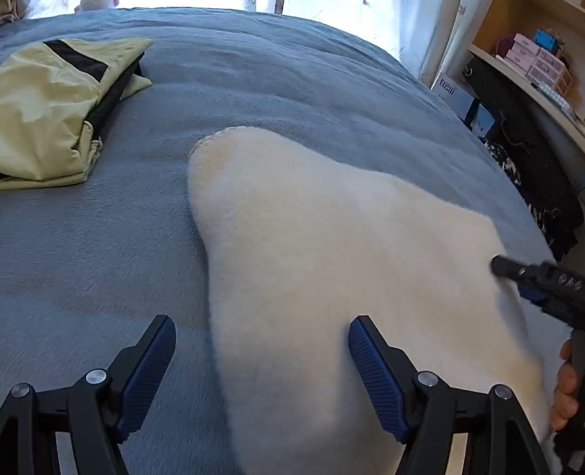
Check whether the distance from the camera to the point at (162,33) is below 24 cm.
Nope
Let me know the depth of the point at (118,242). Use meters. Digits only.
0.190
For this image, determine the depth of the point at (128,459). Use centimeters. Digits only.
10.5
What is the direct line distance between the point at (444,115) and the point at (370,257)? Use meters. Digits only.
0.684
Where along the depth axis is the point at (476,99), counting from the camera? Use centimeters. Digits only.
91.2
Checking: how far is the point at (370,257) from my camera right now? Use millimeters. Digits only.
165
